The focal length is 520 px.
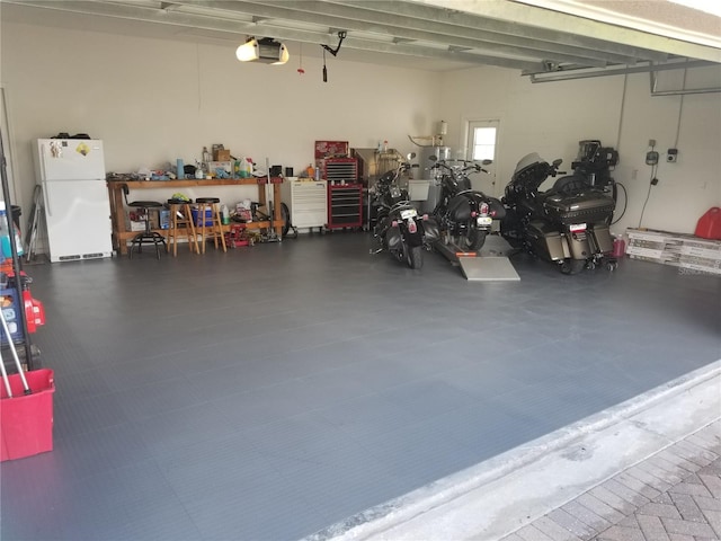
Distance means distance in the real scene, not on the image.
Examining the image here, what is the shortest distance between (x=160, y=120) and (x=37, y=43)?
1698mm

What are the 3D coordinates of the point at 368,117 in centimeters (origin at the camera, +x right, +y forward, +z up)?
(16, 965, 284)

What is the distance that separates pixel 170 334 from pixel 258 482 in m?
2.11

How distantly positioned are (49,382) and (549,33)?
15.6 ft

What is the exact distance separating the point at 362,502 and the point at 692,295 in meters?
4.77

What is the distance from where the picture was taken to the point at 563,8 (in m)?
2.72

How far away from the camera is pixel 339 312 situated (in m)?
4.67

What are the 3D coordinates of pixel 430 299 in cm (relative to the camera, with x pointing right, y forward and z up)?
(70, 514, -28)

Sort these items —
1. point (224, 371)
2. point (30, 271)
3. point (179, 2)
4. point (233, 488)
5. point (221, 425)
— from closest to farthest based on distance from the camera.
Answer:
1. point (233, 488)
2. point (221, 425)
3. point (224, 371)
4. point (179, 2)
5. point (30, 271)

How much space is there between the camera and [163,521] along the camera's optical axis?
2.04m

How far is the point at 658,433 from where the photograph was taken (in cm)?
286

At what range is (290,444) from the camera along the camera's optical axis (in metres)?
2.58

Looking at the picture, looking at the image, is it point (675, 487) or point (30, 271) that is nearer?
point (675, 487)

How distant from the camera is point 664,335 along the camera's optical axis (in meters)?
4.18

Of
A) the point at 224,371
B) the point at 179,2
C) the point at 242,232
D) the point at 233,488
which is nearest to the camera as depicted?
the point at 233,488

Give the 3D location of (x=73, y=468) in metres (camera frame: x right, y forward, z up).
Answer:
(-1.30, 2.35, -0.90)

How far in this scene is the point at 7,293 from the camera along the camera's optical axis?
2.91 meters

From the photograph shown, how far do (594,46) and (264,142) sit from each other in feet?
17.1

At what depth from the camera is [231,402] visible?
9.84 feet

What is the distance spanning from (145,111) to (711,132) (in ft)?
25.2

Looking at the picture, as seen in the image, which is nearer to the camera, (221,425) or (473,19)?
(221,425)

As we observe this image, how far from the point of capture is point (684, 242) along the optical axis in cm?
677
